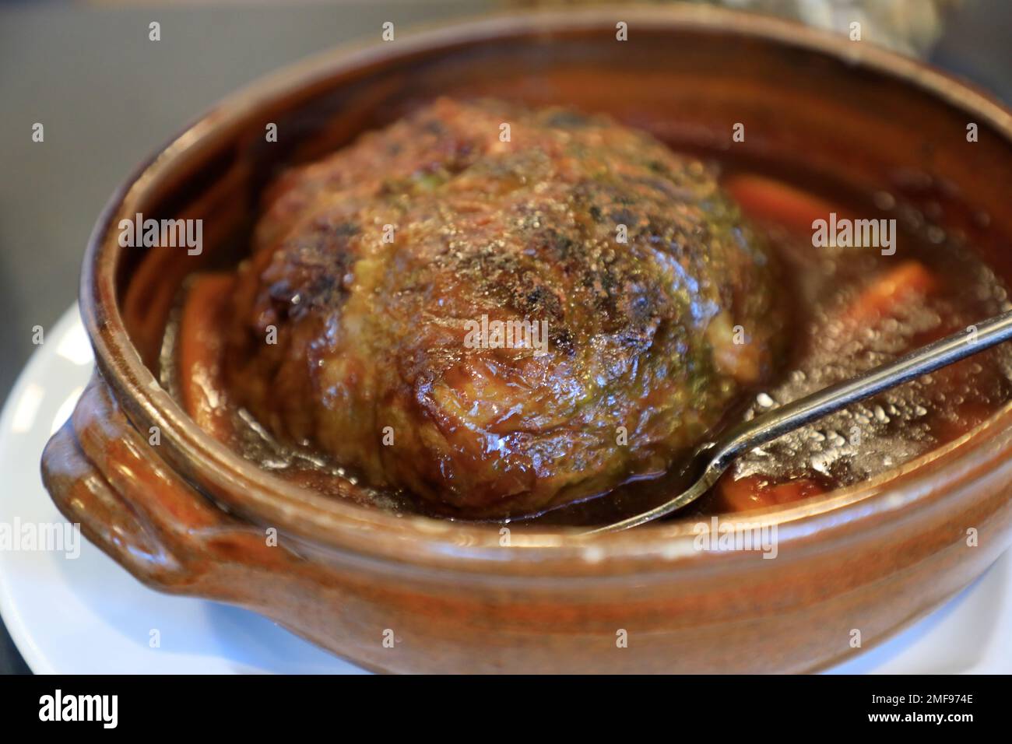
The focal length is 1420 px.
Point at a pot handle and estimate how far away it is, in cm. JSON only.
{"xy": [151, 508], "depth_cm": 25.2}
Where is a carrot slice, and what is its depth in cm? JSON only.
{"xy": [205, 351], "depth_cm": 32.0}
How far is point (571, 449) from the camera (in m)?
0.282
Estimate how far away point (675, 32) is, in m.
0.366
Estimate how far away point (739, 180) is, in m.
0.369
